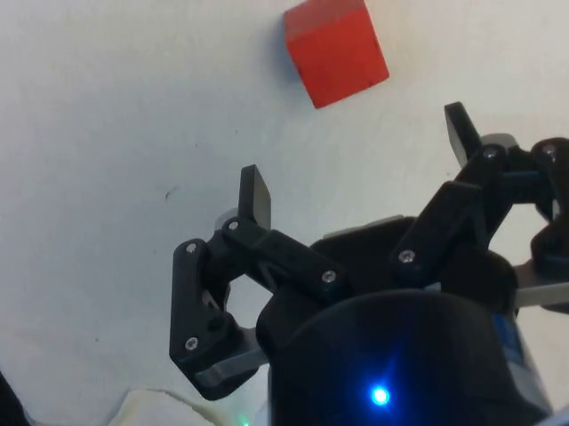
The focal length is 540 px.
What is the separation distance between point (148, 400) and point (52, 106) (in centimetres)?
37.4

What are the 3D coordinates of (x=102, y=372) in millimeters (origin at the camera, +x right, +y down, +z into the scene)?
(-204, 167, 606)

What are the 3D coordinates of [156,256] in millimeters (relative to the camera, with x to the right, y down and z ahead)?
(-119, 31, 493)

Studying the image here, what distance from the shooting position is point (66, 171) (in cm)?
43.4

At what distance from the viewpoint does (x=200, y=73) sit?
380 mm

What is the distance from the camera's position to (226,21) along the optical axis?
0.358 meters

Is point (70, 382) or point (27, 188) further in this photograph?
point (70, 382)

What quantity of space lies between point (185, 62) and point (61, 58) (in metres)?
0.084

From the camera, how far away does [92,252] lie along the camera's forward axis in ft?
1.606

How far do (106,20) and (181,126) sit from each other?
87 mm

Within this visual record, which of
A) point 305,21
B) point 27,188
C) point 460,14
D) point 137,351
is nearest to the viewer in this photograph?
point 305,21

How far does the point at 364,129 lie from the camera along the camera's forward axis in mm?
407

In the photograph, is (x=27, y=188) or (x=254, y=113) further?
(x=27, y=188)

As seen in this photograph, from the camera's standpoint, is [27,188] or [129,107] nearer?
[129,107]

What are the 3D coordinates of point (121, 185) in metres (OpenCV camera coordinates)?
(-0.134, -0.031, 0.441)

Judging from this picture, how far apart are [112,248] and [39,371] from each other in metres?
0.220

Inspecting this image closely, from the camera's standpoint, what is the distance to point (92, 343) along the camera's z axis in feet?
1.879

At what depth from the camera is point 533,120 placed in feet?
1.320

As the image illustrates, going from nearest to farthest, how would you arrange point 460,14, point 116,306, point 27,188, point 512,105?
1. point 460,14
2. point 512,105
3. point 27,188
4. point 116,306

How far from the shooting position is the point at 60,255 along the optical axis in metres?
0.492

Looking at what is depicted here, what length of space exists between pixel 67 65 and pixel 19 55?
3.2 cm

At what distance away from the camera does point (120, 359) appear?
0.591 m

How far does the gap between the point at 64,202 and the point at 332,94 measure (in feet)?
0.829
